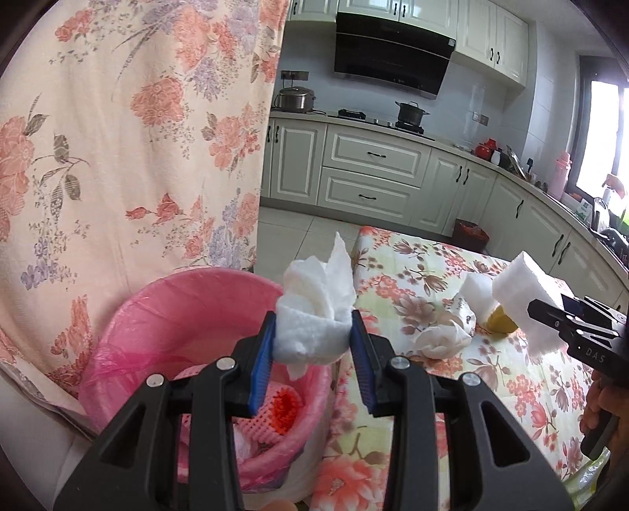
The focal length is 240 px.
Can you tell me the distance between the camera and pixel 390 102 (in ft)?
5.488

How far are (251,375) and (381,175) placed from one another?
1721mm

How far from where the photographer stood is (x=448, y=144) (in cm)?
166.9

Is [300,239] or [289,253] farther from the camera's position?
[300,239]

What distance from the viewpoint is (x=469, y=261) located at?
0.503m

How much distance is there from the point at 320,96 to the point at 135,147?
203.4cm

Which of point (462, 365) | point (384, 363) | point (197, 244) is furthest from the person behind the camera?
point (197, 244)

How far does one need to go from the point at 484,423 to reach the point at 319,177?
1776 mm

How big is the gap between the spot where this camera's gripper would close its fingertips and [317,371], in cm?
9.0

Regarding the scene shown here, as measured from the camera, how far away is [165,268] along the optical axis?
33.0 centimetres

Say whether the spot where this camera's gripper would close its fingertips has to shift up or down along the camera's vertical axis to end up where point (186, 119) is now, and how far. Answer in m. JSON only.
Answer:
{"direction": "up", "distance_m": 0.233}

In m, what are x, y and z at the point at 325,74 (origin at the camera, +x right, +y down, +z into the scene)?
(0.109, -1.596, 1.650)

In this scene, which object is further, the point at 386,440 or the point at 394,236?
the point at 394,236

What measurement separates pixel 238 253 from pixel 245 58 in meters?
0.462

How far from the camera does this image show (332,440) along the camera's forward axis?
198 mm

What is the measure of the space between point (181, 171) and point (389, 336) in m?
0.379

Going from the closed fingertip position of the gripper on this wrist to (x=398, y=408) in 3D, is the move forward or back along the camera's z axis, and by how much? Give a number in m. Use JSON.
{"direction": "back", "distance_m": 0.070}

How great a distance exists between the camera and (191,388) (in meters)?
0.066

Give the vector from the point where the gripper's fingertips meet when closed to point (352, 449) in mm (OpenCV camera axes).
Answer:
(41, 162, 61)

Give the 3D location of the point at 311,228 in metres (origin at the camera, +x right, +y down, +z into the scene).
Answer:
(-0.011, -0.215, 1.739)

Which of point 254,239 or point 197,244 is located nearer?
point 197,244

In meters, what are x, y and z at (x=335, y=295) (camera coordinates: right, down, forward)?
(0.011, 0.019, 0.121)

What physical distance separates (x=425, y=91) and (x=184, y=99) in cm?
204.2

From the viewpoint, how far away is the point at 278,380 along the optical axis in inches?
11.12

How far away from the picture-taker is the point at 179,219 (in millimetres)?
328

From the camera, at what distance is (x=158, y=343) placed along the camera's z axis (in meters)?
0.262

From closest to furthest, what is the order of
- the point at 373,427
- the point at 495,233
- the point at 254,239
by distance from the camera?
the point at 373,427, the point at 254,239, the point at 495,233
